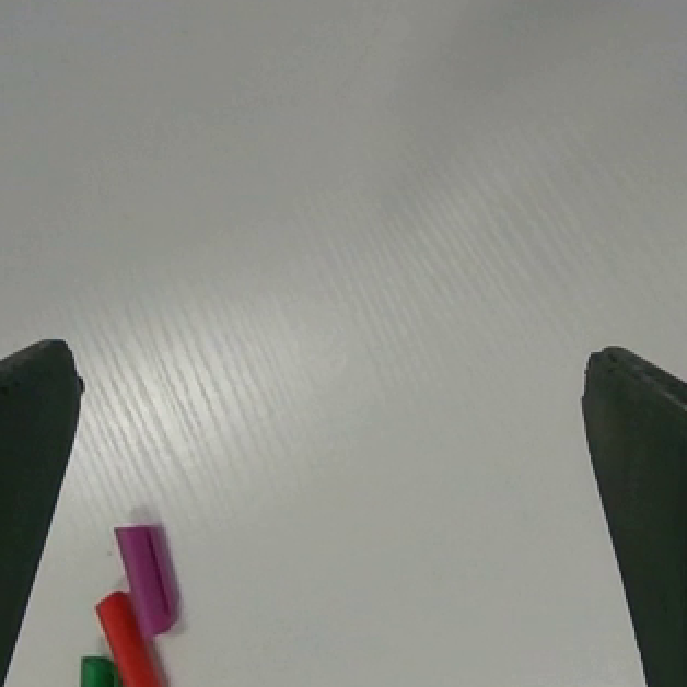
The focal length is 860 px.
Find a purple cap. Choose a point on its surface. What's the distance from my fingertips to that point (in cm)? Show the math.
Where the fingertips would meet: at (344, 355), depth ≈ 14.9 cm
Purple cap: at (143, 539), depth ≈ 32.4 cm
Ahead = object depth − fingertip depth = 32.4 − 14.9 = 17.5 cm
Right of the fingertips ≈ -8.0 cm
Down from the fingertips ≈ 8.9 cm
Distance = √(ahead² + right² + down²) = √(17.5² + (-8.0)² + 8.9²) = 21.2 cm
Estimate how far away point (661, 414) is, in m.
0.110
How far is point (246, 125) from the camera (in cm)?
33.9
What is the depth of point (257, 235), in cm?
33.1
